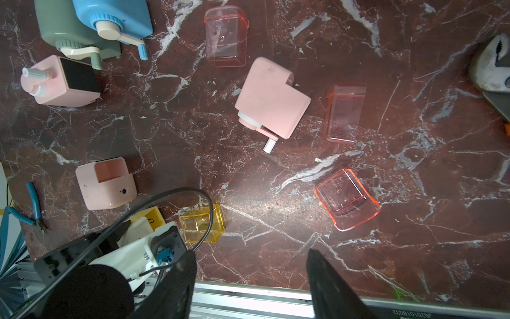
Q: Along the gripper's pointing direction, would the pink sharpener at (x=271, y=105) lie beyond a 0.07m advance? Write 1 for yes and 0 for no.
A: 1
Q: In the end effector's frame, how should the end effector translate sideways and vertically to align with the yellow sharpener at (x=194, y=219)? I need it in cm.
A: left: 10.4 / down: 15.1
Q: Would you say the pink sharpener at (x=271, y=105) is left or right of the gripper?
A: right
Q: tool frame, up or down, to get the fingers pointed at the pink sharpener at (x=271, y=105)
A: up
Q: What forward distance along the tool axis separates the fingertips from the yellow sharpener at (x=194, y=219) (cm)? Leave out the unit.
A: 17.9
